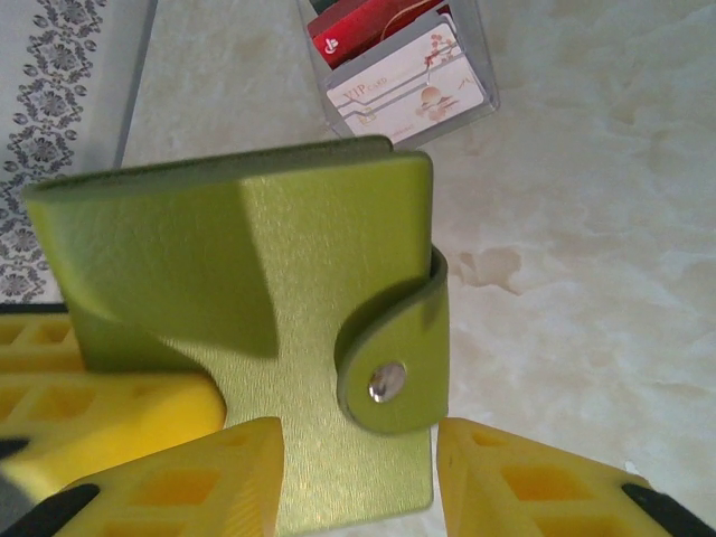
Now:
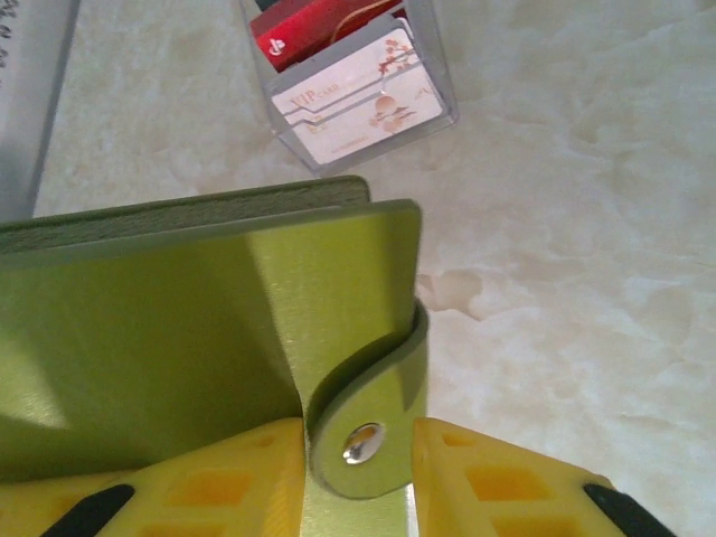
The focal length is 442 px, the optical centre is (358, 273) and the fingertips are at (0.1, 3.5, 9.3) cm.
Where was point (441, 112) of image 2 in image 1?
[483, 100]
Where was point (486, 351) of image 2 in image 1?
[523, 323]
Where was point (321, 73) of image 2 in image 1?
[371, 68]
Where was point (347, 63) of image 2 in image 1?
[395, 57]
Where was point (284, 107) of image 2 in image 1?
[338, 101]
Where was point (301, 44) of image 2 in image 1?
[353, 42]
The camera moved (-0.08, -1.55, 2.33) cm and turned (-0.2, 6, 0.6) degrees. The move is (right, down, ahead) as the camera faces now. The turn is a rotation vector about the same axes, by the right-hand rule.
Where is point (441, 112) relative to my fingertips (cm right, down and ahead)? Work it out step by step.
Same point in image 1: (483, 100)
Lens distortion: small
Corrected for the turn = (483, 100) rotated by (0.2, -6, -0.6) degrees = (433, 101)
Disparity in y = 101 - 112 = -11 px
Pixels from centre = 101 - 273 = -172 px
Depth = (focal length * move down - pixels from centre * move ahead) / disparity = (442 * (-1.55) - (-172) * 2.33) / (-11) = (-685.1 - (-400.76)) / (-11) = -284.34 / (-11) = 25.8 cm
Right of the camera = (x - centre x) * depth / focal length = (441 - 358) * 25.8 / 442 = 4.8 cm
Down from the camera = (y - centre y) * depth / focal length = (112 - 273) * 25.8 / 442 = -9.4 cm
Offset = (right, down, depth) - fingertips = (4.8, -9.4, 25.8) - (0.1, 3.5, 9.3) = (4.7, -12.9, 16.5) cm
Is that point where the fingertips would close? no
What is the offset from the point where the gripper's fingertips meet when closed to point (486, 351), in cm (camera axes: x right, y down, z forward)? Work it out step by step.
Same point in image 1: (523, 323)
Lens distortion: small
Corrected for the turn = (523, 323) rotated by (0.2, -6, -0.6) degrees = (473, 318)
Disparity in y = 318 - 351 = -33 px
Pixels from centre = 318 - 273 = 45 px
Depth = (focal length * move down - pixels from centre * move ahead) / disparity = (442 * (-1.55) - 45 * 2.33) / (-33) = (-685.1 - 104.85) / (-33) = -789.95 / (-33) = 23.9 cm
Right of the camera = (x - centre x) * depth / focal length = (486 - 358) * 23.9 / 442 = 6.9 cm
Down from the camera = (y - centre y) * depth / focal length = (351 - 273) * 23.9 / 442 = 4.2 cm
Offset = (right, down, depth) - fingertips = (6.9, 4.2, 23.9) - (0.1, 3.5, 9.3) = (6.8, 0.7, 14.6) cm
Is that point where the fingertips would close? no
